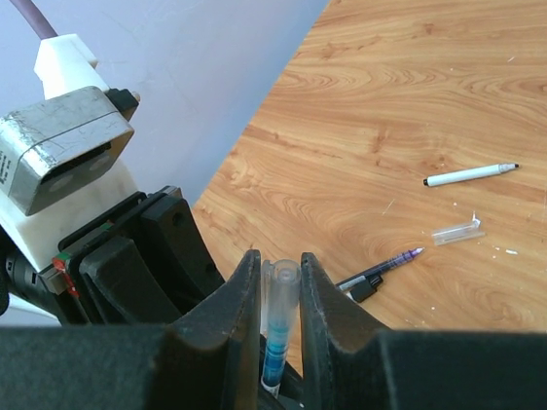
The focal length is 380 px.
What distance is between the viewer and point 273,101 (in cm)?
69.6

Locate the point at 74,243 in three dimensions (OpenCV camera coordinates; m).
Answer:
(-0.084, 0.017, 0.162)

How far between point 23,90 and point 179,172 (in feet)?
0.911

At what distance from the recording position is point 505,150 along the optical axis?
0.347 metres

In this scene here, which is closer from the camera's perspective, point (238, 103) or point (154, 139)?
point (154, 139)

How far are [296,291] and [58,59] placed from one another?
0.432 feet

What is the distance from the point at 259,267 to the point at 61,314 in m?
0.103

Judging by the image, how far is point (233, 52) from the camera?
0.728 meters

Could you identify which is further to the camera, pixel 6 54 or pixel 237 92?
pixel 237 92

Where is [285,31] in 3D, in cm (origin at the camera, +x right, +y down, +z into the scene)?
(2.5, -35.2, 77.2)

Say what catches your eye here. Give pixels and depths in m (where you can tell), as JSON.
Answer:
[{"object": "clear pen cap", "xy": [280, 290]}, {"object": "small black cap", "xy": [366, 286], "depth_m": 0.366}]

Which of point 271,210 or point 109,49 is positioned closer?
point 271,210

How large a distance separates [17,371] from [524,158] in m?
0.392

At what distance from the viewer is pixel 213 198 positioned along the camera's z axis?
0.676 meters

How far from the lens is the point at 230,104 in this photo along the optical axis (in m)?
0.757

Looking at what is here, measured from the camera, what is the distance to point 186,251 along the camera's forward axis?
186 mm

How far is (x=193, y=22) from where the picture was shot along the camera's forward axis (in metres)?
0.677

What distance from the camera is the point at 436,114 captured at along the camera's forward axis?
1.391 ft
